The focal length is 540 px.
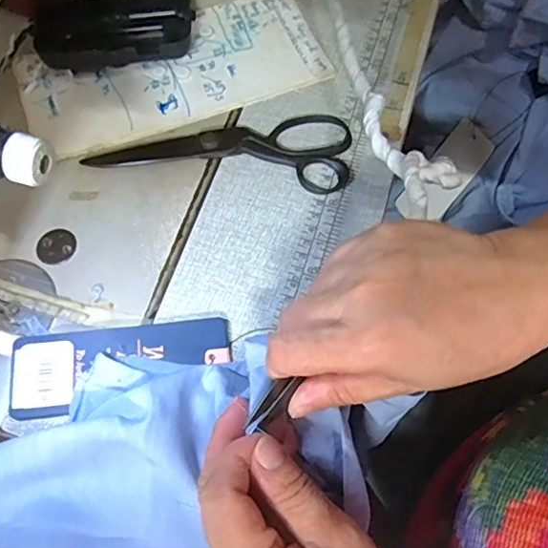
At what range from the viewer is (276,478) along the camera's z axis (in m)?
0.223

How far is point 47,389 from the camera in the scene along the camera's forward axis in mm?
290

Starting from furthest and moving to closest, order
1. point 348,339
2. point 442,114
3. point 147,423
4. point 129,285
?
point 442,114, point 129,285, point 147,423, point 348,339

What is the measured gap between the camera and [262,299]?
318 mm

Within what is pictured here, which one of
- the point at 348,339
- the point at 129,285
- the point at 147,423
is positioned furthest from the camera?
the point at 129,285

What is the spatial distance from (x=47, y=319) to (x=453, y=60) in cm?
43.3

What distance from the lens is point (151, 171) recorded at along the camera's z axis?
357 mm

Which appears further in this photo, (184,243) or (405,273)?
(184,243)

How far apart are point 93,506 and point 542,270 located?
232 mm

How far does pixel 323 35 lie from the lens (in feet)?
1.351

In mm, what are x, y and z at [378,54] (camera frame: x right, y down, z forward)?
(76, -160, 402)

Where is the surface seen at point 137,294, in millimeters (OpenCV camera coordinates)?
(-81, 12, 319)

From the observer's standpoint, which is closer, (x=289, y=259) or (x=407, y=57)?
(x=289, y=259)

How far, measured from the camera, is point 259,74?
0.390 meters

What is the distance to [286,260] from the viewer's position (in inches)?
12.97

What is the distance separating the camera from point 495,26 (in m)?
0.500

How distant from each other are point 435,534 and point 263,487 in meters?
0.203

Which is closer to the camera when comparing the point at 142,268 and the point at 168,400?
the point at 168,400

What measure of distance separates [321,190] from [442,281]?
0.468ft

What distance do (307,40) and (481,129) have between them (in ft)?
0.703

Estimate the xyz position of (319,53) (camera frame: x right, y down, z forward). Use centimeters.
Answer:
(3.3, -16.0, 39.8)

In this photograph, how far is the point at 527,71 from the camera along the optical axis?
49.5 cm

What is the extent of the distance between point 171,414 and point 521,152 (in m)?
0.414
